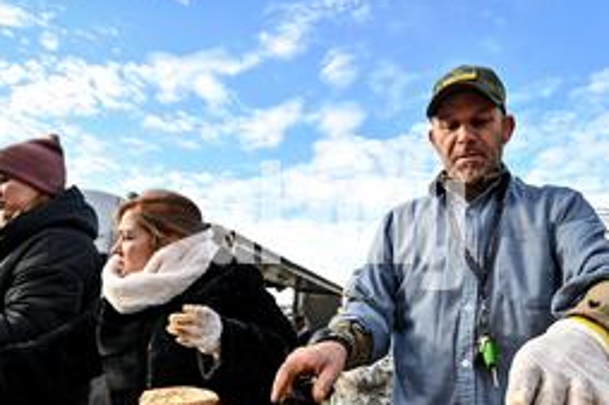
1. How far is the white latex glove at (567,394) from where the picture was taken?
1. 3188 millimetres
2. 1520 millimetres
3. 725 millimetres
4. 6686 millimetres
3
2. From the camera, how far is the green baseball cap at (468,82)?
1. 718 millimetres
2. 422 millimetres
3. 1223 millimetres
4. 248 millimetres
3
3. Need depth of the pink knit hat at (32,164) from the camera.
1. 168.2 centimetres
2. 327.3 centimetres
1
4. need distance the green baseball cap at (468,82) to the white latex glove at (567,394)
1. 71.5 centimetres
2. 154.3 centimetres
1
